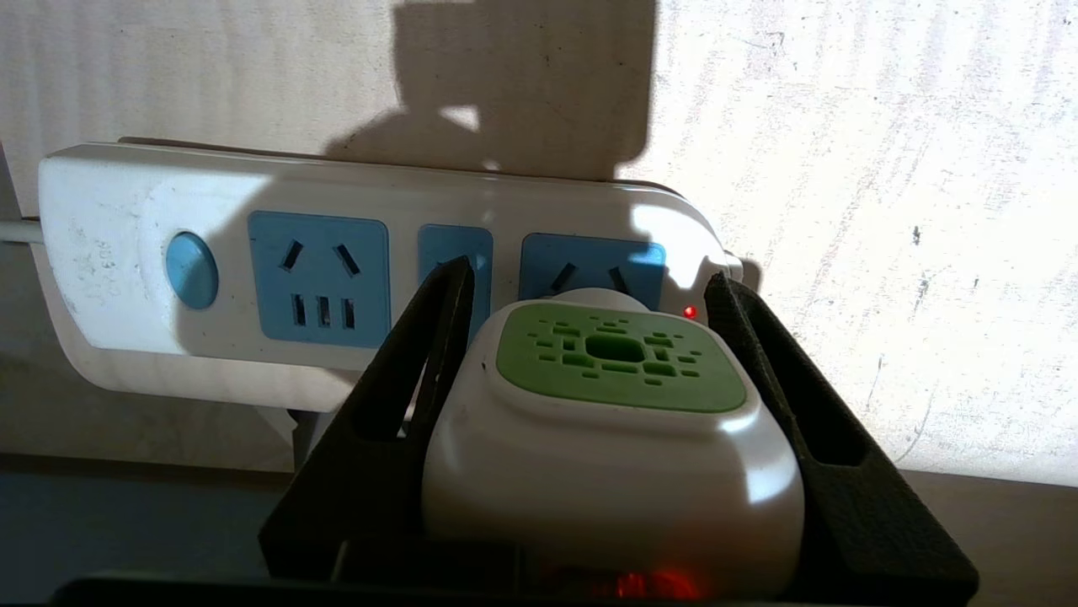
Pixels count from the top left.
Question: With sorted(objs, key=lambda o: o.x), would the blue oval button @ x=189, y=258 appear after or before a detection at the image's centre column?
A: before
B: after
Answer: A

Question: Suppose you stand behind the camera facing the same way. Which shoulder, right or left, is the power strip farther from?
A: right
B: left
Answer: A

